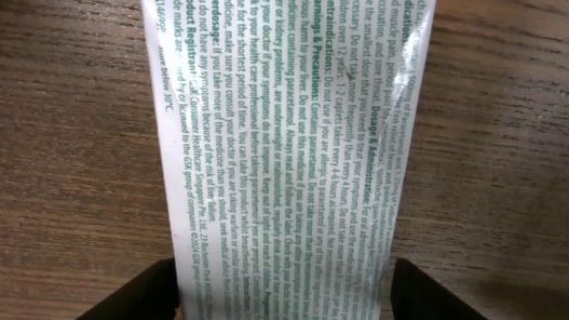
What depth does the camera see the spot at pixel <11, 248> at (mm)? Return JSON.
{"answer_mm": 109}
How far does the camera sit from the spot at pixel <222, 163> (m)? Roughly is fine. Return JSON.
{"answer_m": 0.07}
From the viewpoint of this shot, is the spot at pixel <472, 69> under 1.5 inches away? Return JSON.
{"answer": false}
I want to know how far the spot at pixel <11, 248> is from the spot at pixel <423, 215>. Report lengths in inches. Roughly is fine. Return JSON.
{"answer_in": 5}
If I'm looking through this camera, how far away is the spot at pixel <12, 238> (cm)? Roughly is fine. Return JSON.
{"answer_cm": 11}
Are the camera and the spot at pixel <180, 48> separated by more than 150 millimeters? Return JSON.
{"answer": false}
